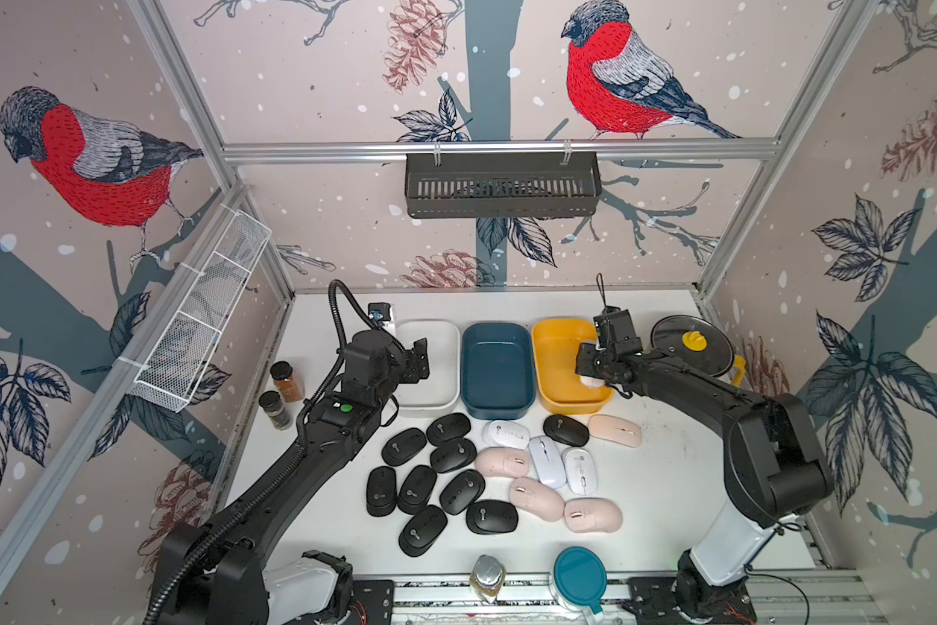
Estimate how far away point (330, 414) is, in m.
0.589
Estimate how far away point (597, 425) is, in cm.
95.8
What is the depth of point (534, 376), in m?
0.963
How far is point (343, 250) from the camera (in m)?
1.188
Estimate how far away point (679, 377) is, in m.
0.625
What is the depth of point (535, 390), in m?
0.951
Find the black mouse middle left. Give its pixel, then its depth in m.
(418, 481), 0.870 m
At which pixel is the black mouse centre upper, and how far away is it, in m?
(454, 454), 0.896 m
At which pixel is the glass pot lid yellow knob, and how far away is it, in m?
(688, 343), 0.941 m
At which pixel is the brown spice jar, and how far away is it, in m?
(289, 385), 0.967 m
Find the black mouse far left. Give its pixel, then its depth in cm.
(381, 482), 86.4 cm
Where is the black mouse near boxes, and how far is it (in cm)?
(559, 428), 92.8 cm
